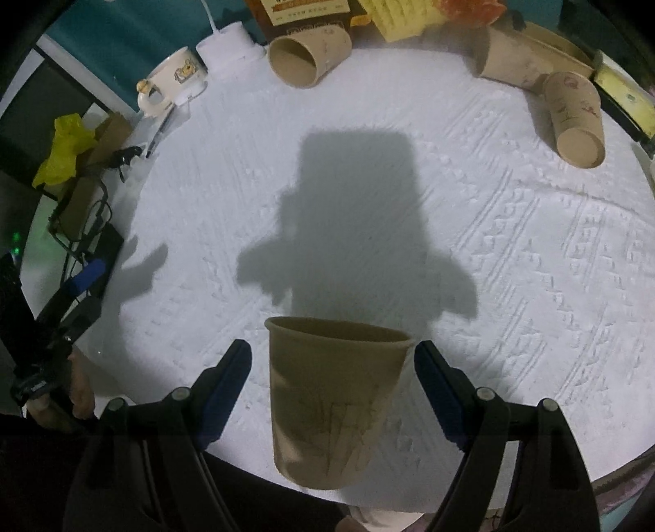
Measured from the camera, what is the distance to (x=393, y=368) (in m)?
0.092

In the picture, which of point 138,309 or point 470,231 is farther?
point 138,309

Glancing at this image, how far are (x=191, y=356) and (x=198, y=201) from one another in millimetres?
150

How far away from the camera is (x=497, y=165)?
0.158 m

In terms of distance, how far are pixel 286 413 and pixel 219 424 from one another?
0.030 metres

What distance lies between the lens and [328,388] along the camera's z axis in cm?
8.5

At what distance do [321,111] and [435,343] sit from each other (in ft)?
0.757

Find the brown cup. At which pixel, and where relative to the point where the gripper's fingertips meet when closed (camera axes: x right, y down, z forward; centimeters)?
(331, 401), offset (-0.1, 1.1, -4.4)

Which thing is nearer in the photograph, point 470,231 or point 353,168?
point 470,231

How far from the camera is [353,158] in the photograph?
19.1 cm

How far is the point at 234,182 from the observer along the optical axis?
0.709ft

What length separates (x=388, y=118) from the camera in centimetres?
19.4

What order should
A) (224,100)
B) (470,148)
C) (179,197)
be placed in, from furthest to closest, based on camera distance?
(224,100), (179,197), (470,148)

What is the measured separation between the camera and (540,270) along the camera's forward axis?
13.2cm

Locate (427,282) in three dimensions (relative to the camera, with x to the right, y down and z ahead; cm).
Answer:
(6.2, 0.6, 15.3)

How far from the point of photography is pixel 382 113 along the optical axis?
0.197 m

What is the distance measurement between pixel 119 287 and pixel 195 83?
13.92 inches

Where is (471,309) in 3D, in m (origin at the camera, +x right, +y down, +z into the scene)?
(0.089, 0.023, 0.141)
